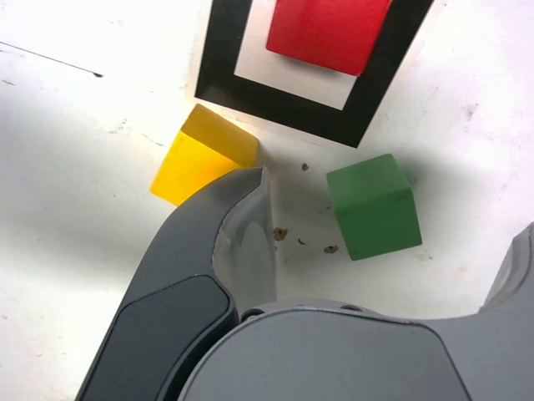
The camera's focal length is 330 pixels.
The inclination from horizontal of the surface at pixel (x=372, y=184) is 89°.
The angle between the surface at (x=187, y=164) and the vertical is 88°.
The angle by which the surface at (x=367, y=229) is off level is 4°.
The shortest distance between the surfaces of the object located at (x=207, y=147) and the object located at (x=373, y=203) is 45 mm.
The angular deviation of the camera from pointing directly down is 34°.
